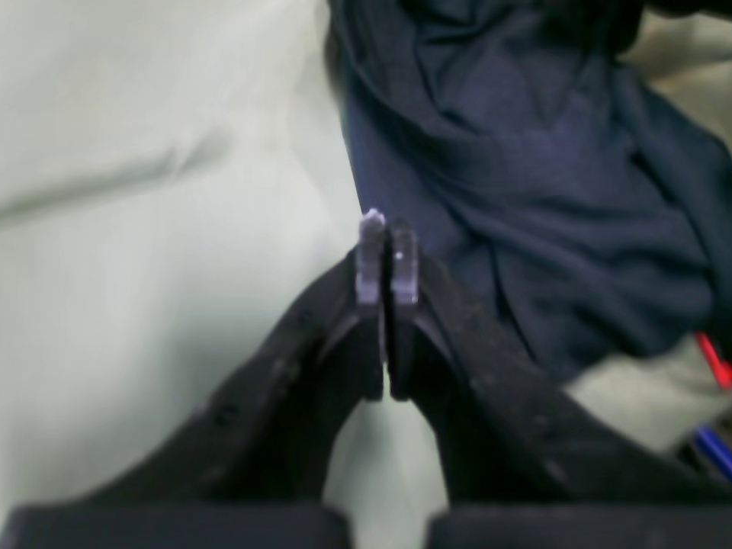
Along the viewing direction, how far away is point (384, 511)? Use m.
Around 0.177 m.
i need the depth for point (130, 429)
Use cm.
Around 16.7 cm.
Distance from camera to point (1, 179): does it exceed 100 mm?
yes
